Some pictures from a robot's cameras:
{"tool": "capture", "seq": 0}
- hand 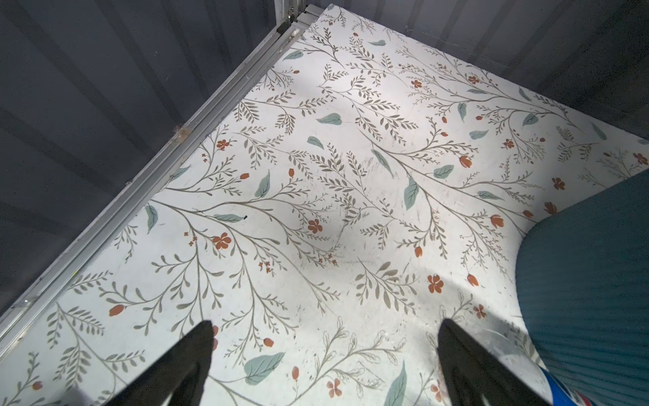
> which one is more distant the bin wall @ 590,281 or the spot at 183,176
The spot at 183,176.
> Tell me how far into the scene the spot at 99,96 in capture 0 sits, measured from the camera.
21.9 cm.
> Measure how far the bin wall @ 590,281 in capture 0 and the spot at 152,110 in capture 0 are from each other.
44.4 cm.
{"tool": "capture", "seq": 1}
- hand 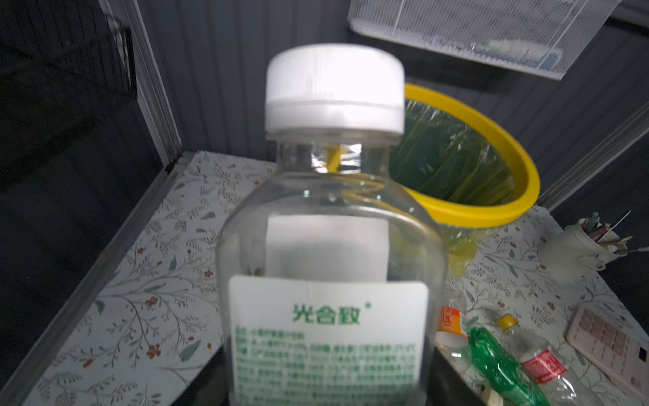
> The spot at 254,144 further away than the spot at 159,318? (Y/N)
Y.
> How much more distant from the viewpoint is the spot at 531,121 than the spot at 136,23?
14.4 cm.
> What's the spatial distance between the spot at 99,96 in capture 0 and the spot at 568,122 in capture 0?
57.4 cm.
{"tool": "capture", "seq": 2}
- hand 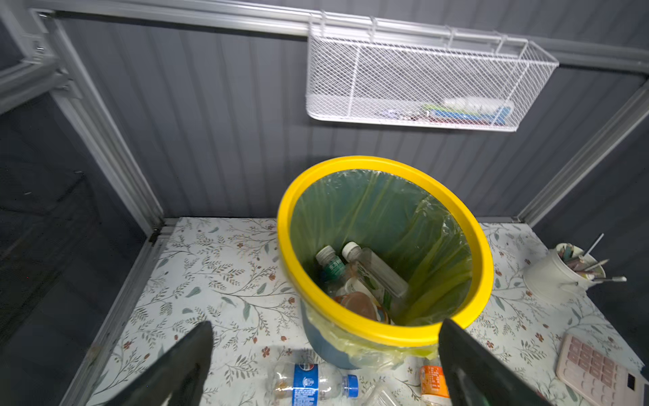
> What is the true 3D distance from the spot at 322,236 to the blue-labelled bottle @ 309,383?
23.1 cm.
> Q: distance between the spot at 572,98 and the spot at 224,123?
79.8 cm.
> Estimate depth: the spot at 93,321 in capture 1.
35.2 cm.
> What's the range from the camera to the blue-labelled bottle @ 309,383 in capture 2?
37.4 cm.
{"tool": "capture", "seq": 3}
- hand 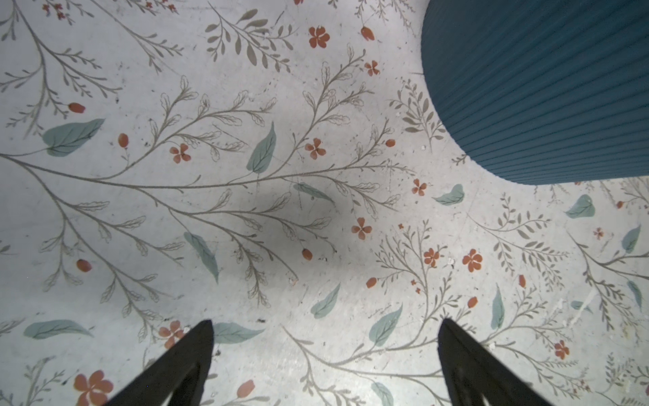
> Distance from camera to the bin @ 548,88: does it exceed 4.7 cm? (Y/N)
Y.
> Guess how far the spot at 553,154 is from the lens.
13.8 cm.
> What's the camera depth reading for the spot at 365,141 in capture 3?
17.0 cm.
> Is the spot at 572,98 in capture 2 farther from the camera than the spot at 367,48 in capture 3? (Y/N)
Y.
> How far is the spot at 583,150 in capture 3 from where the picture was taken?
12.5 cm.
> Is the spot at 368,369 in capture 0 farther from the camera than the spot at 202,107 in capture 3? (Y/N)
Y.
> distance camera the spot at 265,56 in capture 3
16.1 cm.
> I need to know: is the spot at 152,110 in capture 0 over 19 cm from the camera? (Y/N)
Y.
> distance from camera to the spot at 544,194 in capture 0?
27.3 cm.
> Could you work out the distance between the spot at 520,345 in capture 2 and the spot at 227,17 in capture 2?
83.2 cm.
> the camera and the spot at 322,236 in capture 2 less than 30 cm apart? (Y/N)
N.
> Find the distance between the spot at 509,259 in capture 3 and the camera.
18.4 cm.
